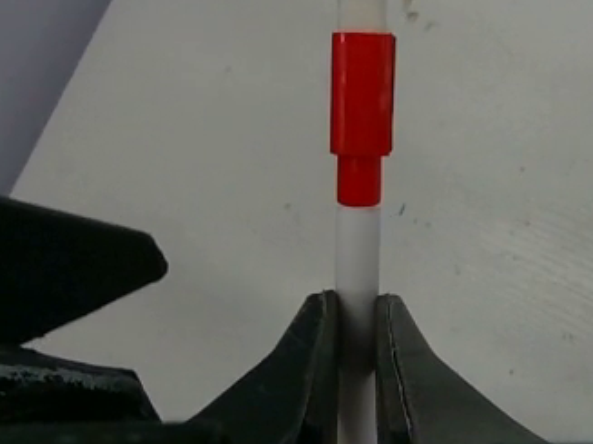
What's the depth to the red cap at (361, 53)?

13.0 cm

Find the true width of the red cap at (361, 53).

1.1 cm

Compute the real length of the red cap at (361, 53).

3.2 cm

